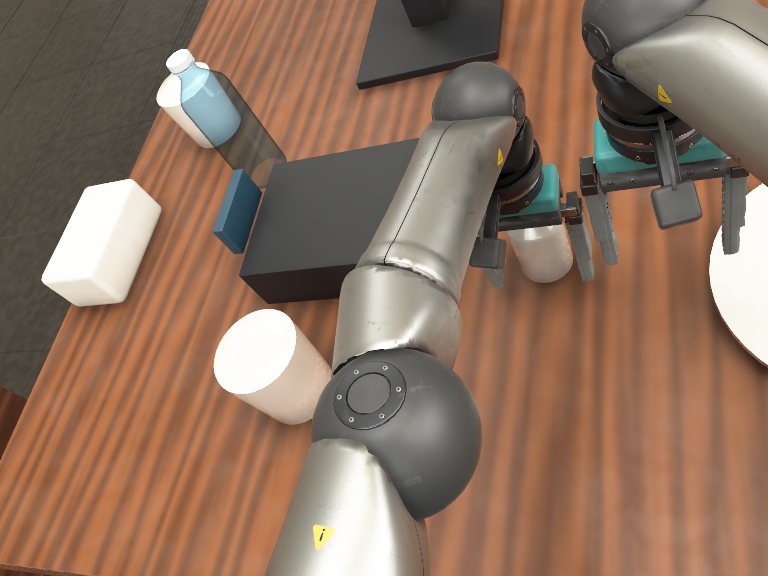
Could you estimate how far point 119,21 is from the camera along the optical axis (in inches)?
139.28

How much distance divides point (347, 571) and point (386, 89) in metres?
0.836

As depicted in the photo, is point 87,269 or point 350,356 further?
point 87,269

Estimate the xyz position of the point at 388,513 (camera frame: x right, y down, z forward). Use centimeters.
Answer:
(0.2, 10.0, 29.4)

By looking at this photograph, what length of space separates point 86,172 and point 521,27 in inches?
93.56

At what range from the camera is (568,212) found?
576 mm

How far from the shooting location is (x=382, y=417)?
1.021 feet

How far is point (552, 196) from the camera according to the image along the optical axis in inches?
21.71

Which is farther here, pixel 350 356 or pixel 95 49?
pixel 95 49

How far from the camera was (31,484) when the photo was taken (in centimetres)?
85.2

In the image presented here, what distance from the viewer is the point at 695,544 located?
20.91 inches

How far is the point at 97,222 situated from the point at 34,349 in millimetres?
1597

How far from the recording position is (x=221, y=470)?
2.455ft

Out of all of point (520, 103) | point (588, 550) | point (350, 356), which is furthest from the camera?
point (588, 550)

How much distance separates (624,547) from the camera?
0.550 m

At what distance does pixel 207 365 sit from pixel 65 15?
385.1cm

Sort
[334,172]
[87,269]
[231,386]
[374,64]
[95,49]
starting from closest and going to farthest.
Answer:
1. [231,386]
2. [334,172]
3. [87,269]
4. [374,64]
5. [95,49]

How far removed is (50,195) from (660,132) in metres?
2.926

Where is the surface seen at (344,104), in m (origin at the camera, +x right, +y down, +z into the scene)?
(-0.061, -0.283, 1.023)

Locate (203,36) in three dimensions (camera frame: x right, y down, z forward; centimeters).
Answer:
(-36.0, -50.1, 132.5)

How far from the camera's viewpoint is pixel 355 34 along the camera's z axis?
1.115 metres

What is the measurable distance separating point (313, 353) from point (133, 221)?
44.6 centimetres
